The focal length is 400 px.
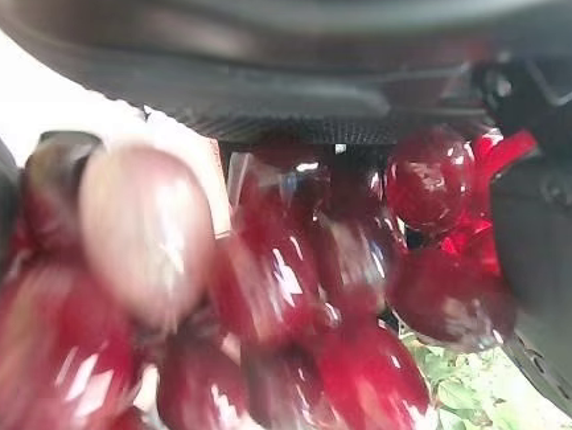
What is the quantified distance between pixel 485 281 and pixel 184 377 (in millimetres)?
67

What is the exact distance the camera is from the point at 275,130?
0.087 meters

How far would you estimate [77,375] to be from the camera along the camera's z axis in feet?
0.258

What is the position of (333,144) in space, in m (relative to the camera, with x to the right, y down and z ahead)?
(0.011, -0.015, 0.090)

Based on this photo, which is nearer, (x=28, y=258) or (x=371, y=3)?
(x=371, y=3)

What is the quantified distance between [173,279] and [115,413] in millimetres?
30

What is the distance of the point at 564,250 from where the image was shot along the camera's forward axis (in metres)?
0.059

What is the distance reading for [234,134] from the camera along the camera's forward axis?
89mm

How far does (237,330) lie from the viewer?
8.7 centimetres

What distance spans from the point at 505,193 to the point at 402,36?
0.117 ft

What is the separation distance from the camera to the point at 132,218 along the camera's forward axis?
82 millimetres

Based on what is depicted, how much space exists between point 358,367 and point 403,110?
48 millimetres

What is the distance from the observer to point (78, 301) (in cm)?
8.4

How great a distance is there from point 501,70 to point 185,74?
42 mm

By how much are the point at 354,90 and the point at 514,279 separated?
49 mm

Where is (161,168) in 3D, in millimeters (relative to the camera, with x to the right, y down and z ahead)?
(-23, -8, 81)

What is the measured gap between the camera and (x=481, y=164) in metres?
0.083

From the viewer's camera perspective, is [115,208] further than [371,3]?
Yes

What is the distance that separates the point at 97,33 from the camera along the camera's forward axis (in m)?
0.051

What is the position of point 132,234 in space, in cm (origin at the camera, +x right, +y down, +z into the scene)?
(-3.0, 0.4, 8.3)
